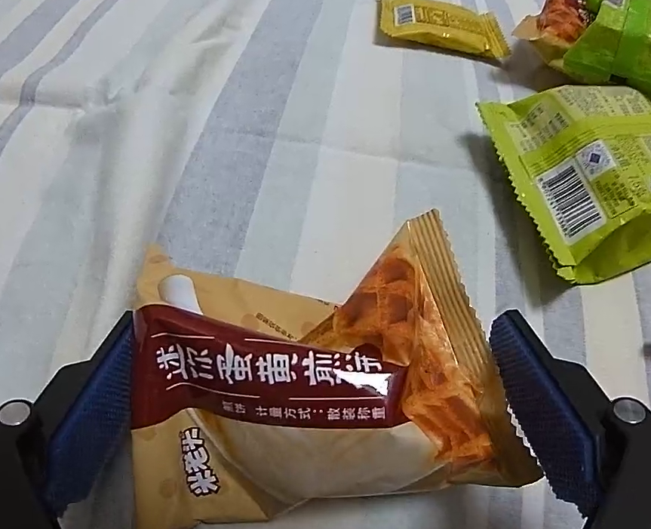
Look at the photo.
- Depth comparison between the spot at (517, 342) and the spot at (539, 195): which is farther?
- The spot at (539, 195)
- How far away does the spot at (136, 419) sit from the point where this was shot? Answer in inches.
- 3.8in
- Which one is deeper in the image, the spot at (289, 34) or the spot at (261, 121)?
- The spot at (289, 34)
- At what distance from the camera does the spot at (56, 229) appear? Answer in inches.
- 5.9in
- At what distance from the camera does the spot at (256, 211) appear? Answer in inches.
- 6.4in
